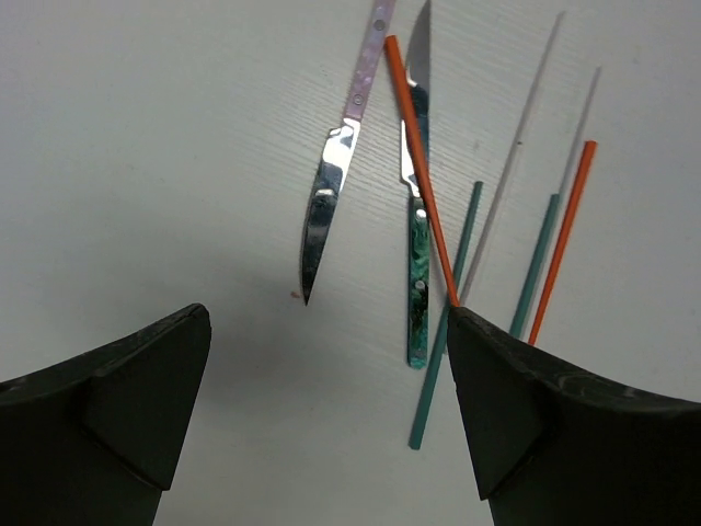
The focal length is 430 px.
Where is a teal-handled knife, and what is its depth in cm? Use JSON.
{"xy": [420, 43], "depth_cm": 26.6}
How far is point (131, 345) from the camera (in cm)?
10.2
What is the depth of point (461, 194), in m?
0.281
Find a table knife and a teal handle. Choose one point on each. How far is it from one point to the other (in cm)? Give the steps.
Table knife: at (342, 139), depth ~ 27.0 cm
Teal handle: at (420, 241), depth ~ 27.8 cm
Offset in the image plane ~ 8.1 cm
Depth offset = 27.8 - 27.0 = 0.8 cm
Distance = sqrt(offset in the image plane**2 + depth offset**2) = sqrt(8.1**2 + 0.8**2) = 8.1 cm
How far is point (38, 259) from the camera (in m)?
0.268
